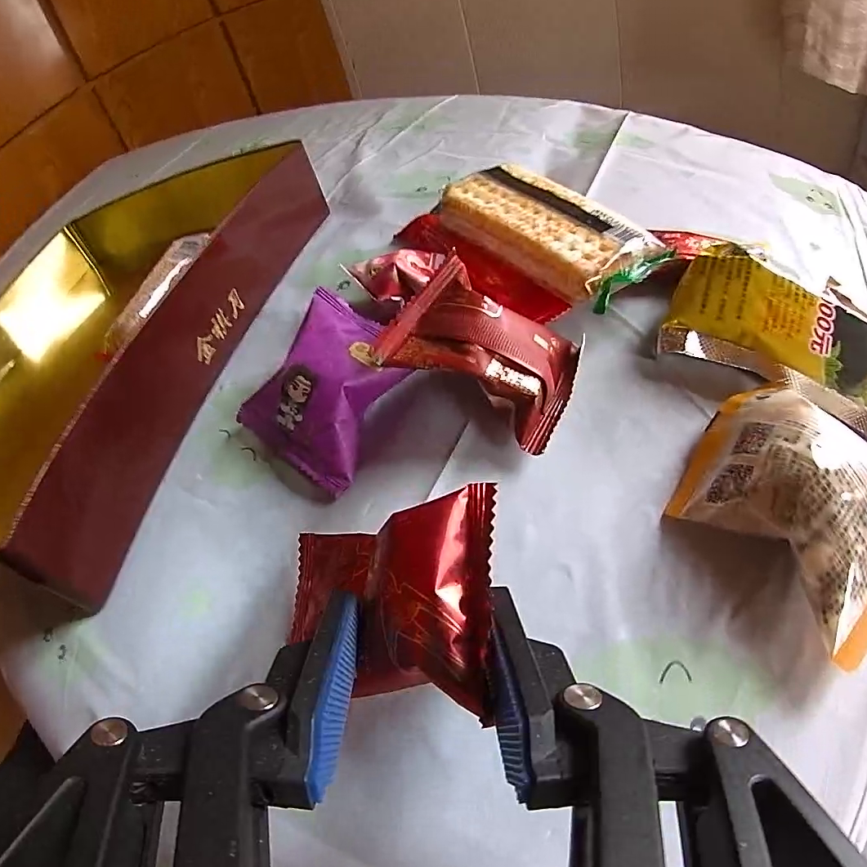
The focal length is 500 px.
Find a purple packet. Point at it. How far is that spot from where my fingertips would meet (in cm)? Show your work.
Where the fingertips would meet: pixel (421, 605), depth ≈ 12.9 cm
Purple packet: pixel (308, 410), depth ≈ 17.3 cm
Forward = object depth − fingertip depth = 17.3 − 12.9 = 4.4 cm
Right of the fingertips ≈ -3.9 cm
Down from the fingertips ≈ -5.6 cm
Total distance = √(forward² + right² + down²) = √(4.4² + (-3.9)² + (-5.6)²) = 8.1 cm
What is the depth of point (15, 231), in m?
0.620
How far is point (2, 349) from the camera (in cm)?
30.4
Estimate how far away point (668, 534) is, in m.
0.142
